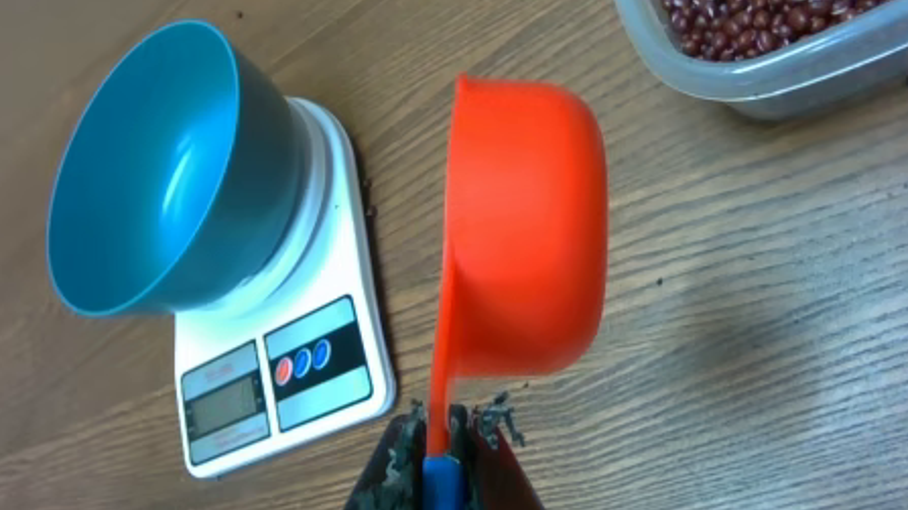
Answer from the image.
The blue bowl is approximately 163 mm in width.
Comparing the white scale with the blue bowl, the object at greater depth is the blue bowl.
